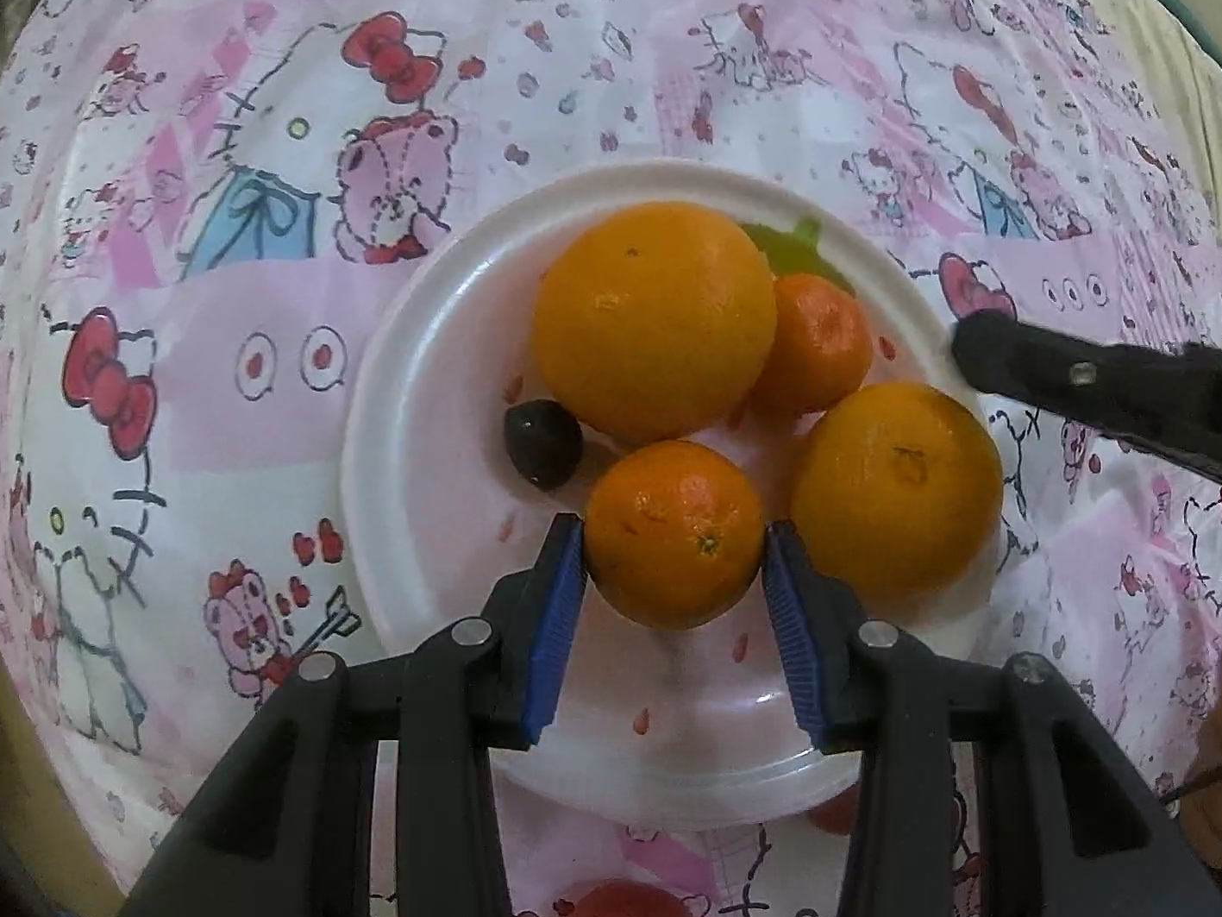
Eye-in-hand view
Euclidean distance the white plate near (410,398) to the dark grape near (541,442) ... 1.4 in
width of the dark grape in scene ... 0.8 in
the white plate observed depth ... 4.9 in
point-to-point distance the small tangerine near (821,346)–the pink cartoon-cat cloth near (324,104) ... 7.5 in
